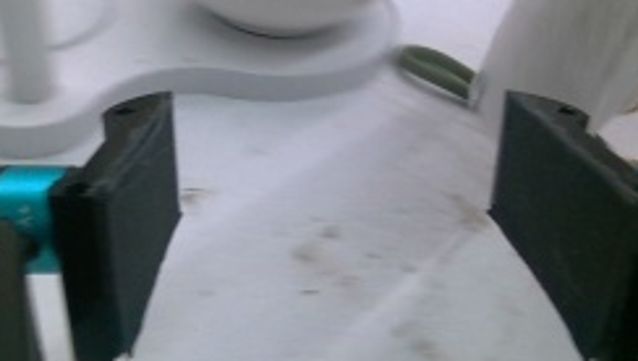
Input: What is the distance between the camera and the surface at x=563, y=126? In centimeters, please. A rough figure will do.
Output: 9 cm.
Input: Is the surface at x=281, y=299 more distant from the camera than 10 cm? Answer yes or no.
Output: Yes.
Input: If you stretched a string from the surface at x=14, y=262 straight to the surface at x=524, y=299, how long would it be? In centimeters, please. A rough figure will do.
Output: 19 cm.
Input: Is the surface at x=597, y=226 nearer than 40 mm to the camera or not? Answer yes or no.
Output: No.
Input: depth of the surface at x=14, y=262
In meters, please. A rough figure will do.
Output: 0.07 m.
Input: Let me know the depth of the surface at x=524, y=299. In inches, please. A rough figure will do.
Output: 8 in.
